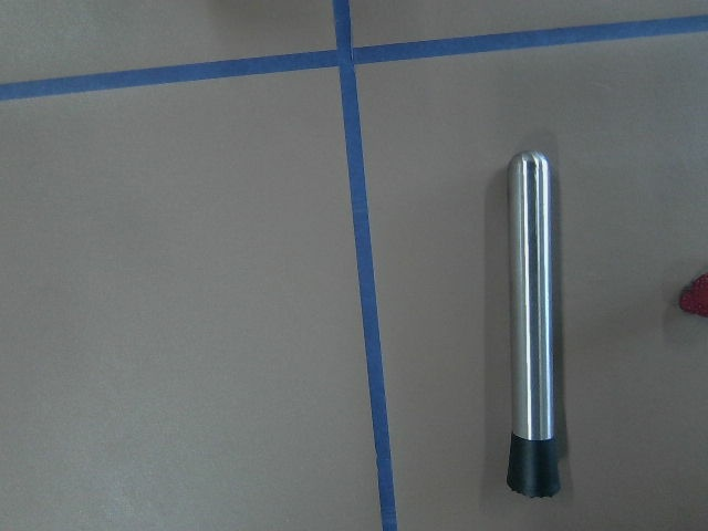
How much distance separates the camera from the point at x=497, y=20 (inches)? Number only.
12.1
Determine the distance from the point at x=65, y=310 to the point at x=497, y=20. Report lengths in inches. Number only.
12.7
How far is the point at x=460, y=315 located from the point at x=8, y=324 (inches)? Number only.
11.4
